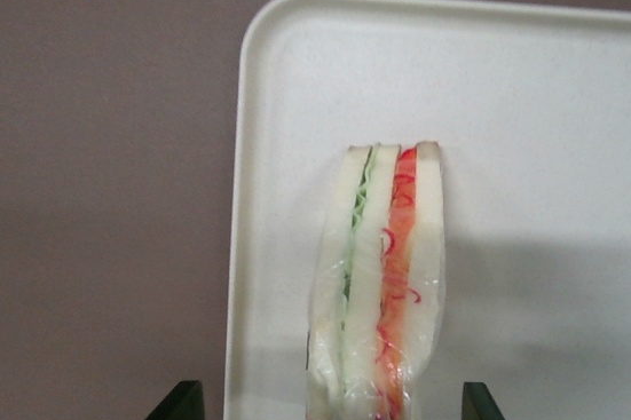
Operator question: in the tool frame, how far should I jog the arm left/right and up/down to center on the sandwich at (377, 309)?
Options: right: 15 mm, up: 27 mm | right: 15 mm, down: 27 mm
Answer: right: 15 mm, up: 27 mm
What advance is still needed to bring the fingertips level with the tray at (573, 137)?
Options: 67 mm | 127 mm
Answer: 67 mm
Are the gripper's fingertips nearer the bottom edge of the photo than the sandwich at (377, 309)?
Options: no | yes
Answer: yes
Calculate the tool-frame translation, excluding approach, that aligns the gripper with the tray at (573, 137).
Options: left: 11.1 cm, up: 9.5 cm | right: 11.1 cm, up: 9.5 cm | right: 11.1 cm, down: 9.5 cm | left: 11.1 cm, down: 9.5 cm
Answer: right: 11.1 cm, up: 9.5 cm
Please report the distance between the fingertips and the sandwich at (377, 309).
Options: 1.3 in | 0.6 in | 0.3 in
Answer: 1.3 in
